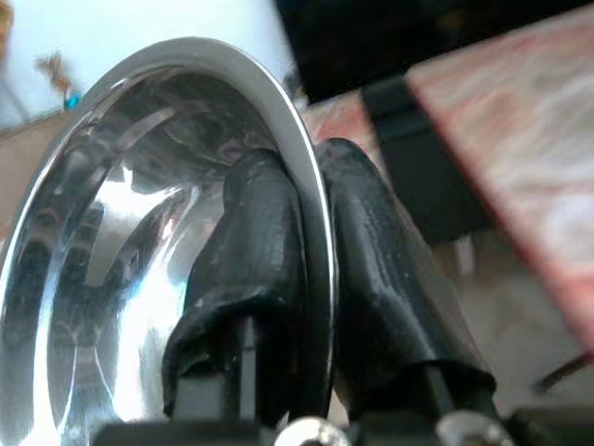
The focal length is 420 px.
The camera's distance to point (79, 158) comes out to 6.0 inches.
Between point (44, 302) and point (328, 401), the more distant from the lens is point (44, 302).
In this image, the depth of point (547, 412) is roughly 2.3 inches.
As the crow flies, point (152, 60) to point (44, 302) is 4.0 inches.
When point (222, 437) and point (134, 351) are compared by camera distance, the farther is point (134, 351).
